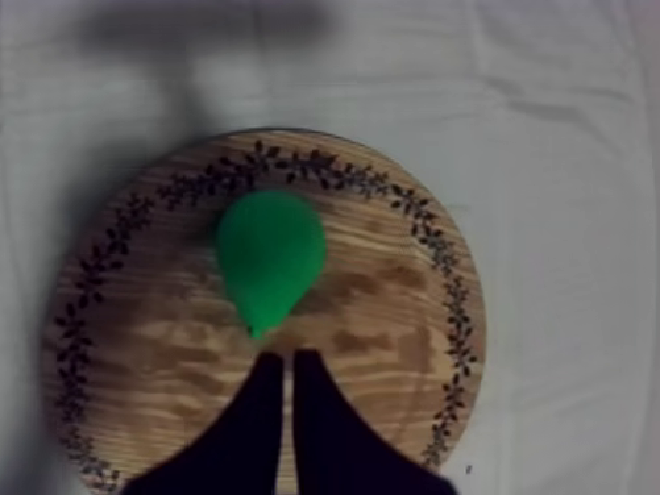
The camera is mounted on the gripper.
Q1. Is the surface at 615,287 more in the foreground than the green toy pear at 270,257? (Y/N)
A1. N

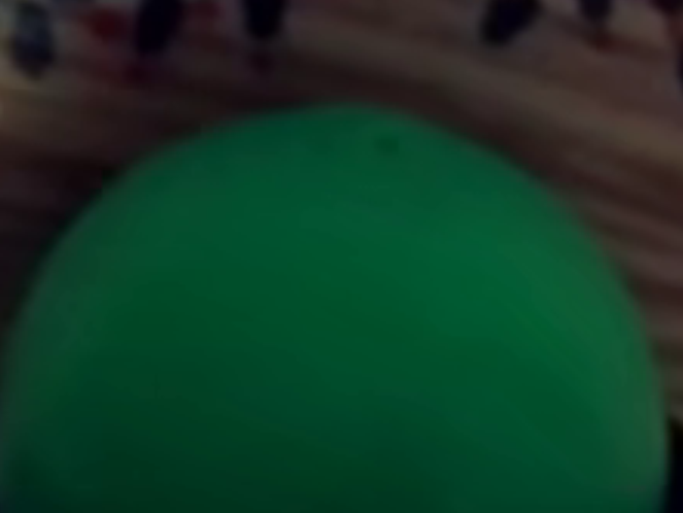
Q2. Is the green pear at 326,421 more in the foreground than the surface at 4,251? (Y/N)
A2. Y

